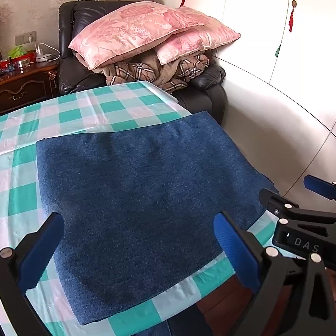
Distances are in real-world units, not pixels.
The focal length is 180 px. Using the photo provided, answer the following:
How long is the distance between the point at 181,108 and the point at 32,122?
388 millimetres

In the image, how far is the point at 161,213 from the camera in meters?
0.211

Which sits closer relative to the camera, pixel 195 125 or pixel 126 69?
pixel 195 125

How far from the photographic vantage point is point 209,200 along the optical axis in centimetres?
23.6

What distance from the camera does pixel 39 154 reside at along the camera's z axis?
9.19 inches

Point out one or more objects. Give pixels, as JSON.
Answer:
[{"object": "dark armchair", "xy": [72, 59]}]

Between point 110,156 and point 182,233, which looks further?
point 110,156

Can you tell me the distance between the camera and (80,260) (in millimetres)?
150

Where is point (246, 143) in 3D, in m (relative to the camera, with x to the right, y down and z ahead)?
(0.474, -0.141, 1.018)

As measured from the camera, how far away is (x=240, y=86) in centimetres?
90.8

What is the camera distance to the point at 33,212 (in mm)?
207

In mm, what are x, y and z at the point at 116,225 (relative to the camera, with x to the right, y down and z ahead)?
(-54, 64, 187)

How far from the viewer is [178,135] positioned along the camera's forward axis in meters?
0.301

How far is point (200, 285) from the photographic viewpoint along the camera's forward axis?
189 millimetres

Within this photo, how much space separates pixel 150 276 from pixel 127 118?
33.3cm

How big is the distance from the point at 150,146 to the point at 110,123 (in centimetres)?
15.1

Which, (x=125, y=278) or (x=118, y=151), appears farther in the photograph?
(x=118, y=151)

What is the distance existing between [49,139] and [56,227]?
0.742 ft
